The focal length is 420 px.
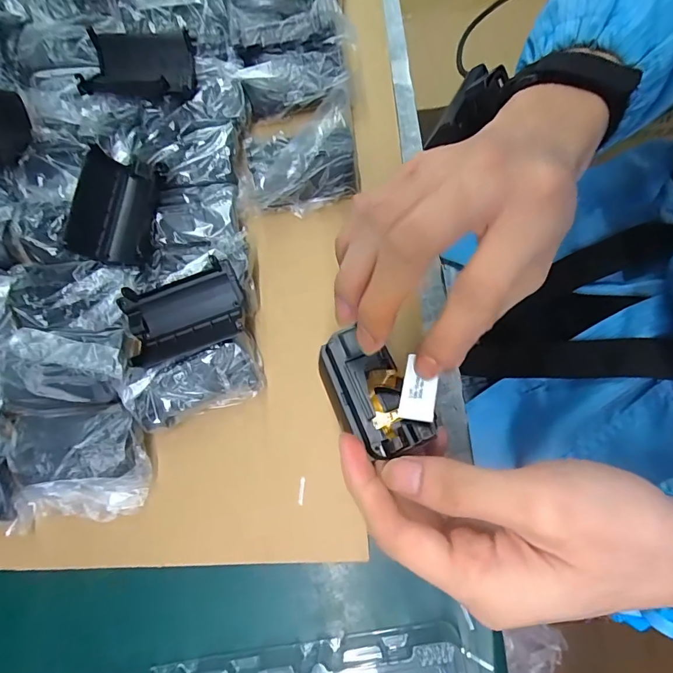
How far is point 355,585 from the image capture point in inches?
9.81

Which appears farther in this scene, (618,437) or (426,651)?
(618,437)

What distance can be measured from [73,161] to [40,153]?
0.095 feet

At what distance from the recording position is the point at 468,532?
0.563 feet

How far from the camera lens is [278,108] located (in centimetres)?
29.5

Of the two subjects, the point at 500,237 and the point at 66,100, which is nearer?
the point at 500,237

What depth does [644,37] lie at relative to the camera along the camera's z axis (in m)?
0.223

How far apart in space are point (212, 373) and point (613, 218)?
345 millimetres

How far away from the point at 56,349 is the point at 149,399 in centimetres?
6.7

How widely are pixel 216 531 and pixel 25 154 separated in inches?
11.08

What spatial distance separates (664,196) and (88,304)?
1.432 feet

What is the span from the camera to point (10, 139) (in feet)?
0.941

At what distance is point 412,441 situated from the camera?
0.619ft

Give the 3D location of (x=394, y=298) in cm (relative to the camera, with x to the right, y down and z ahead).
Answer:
(2.3, -1.5, 16.8)

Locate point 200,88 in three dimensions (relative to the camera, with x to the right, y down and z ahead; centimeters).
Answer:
(-9.3, -17.1, 28.8)

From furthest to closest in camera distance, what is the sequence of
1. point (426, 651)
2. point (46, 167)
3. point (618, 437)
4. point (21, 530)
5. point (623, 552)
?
point (618, 437) → point (46, 167) → point (21, 530) → point (426, 651) → point (623, 552)

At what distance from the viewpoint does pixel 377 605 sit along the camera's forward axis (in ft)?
0.806

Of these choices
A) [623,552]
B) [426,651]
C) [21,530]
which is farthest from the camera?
[21,530]

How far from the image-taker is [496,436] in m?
0.394

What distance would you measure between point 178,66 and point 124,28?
1.88 inches

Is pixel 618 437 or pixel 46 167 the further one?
pixel 618 437

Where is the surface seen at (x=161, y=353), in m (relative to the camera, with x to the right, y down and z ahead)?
(-0.105, 0.010, 0.251)

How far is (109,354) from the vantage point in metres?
0.255
